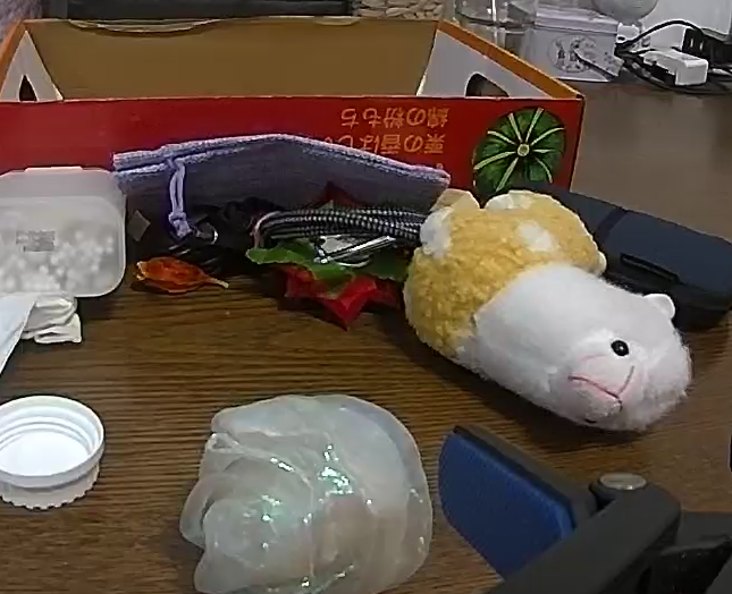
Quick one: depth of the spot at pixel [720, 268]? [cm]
39.2 cm.
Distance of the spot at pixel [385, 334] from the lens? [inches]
14.3 in.
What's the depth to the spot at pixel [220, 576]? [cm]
20.4 cm.
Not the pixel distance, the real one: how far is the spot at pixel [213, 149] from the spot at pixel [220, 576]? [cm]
19.6 cm.
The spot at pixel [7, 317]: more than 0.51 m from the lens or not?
No.
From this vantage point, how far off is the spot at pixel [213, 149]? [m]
0.345 m.
